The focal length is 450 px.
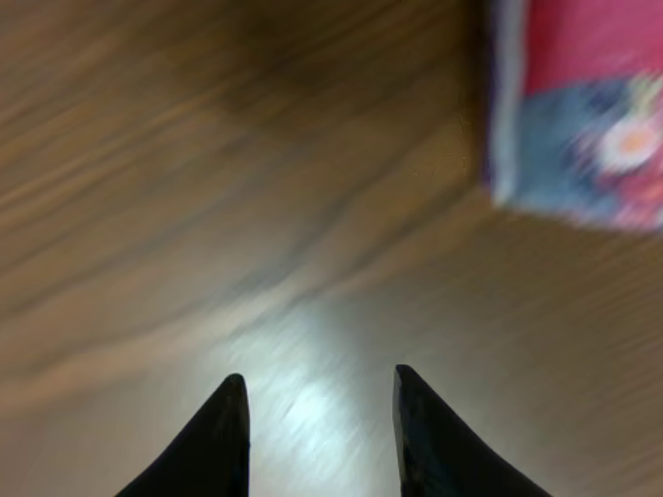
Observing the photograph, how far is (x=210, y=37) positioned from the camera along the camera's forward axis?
0.154m

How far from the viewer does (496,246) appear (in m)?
0.181

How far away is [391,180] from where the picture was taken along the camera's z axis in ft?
0.563

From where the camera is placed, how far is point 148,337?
0.182 meters

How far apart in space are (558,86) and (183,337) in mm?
160

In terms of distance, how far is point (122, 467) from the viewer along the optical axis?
0.198m

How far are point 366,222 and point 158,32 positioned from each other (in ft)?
0.333

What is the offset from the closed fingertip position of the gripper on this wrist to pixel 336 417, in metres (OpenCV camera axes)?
(0.007, 0.040, 0.103)

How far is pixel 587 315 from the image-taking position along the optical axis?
19.2 centimetres

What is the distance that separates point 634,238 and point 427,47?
113 millimetres

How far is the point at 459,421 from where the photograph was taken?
0.233 feet

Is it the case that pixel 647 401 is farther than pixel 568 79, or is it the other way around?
pixel 647 401

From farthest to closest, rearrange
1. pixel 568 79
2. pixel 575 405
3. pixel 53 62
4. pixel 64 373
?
1. pixel 575 405
2. pixel 64 373
3. pixel 53 62
4. pixel 568 79

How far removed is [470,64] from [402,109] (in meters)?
0.028

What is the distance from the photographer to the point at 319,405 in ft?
0.643

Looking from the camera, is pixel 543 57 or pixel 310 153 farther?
pixel 310 153

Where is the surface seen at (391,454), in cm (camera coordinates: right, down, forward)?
(2.7, 9.4, 20.5)

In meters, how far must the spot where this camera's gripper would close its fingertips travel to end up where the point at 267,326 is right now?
0.092

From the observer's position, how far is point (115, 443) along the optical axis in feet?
0.639

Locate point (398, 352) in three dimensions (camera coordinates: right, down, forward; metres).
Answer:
(0.028, 0.044, 0.191)

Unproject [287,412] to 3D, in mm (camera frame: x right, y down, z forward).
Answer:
(-19, 72, 196)

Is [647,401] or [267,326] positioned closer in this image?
[267,326]

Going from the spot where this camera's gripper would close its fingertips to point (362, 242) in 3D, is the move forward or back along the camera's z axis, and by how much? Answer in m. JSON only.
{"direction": "forward", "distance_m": 0.083}

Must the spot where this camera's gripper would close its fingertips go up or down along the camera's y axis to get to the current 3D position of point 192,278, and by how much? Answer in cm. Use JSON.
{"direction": "up", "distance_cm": 2.3}

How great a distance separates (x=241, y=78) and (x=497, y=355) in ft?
0.502

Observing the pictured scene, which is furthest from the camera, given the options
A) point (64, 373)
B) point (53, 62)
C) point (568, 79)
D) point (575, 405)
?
point (575, 405)
